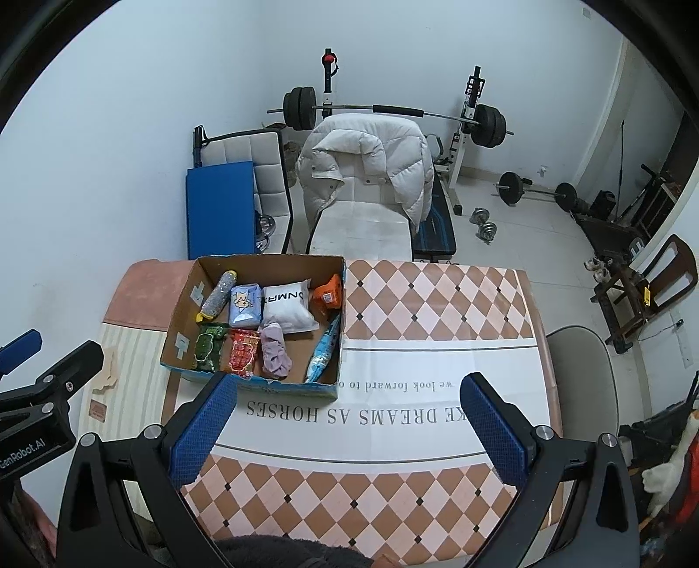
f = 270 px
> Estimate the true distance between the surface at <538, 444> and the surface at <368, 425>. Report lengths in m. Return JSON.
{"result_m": 0.453}
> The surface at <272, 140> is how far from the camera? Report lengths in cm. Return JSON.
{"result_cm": 94.9}
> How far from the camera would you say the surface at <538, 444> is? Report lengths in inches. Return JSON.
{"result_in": 2.4}
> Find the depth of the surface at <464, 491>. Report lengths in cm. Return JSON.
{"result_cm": 38.7}
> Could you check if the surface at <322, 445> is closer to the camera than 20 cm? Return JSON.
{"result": false}
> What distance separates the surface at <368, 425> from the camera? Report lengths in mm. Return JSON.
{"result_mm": 470}
